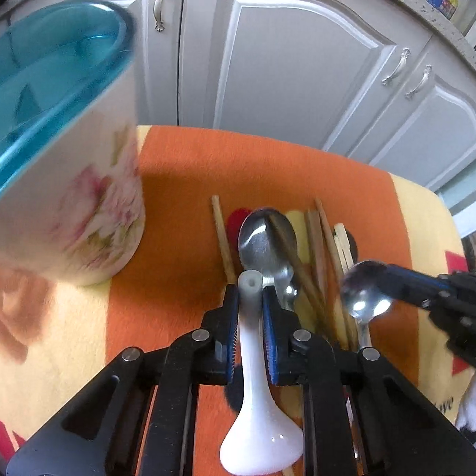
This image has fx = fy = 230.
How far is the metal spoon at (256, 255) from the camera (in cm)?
13.2
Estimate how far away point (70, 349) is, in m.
0.101
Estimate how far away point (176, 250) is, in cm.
14.3
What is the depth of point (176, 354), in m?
0.068
